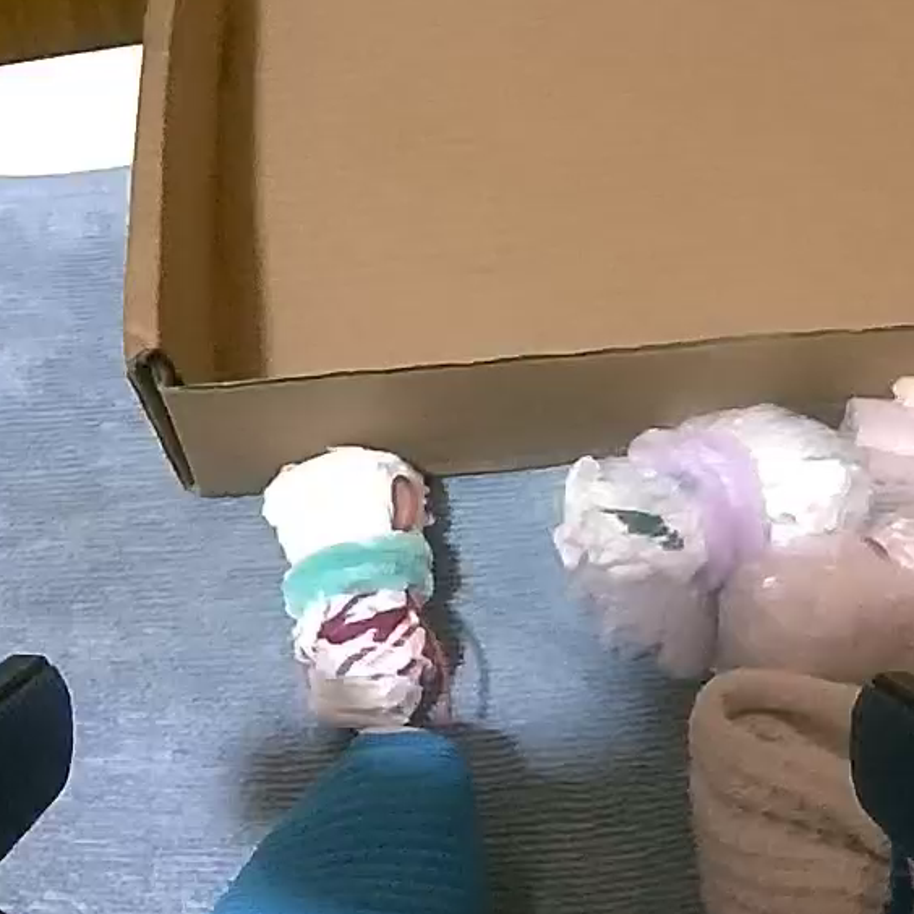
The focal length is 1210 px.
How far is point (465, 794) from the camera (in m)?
0.207
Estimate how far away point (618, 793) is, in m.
0.239
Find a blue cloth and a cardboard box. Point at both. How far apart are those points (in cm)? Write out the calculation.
Blue cloth: at (360, 909), depth ≈ 18.7 cm
Cardboard box: at (540, 135), depth ≈ 33.7 cm
Offset in the image plane ≈ 16.7 cm
Depth offset = 33.7 - 18.7 = 15.0 cm
Straight-line distance = √(offset in the image plane² + depth offset²) = √(16.7² + 15.0²) = 22.4 cm
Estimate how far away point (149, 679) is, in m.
0.253
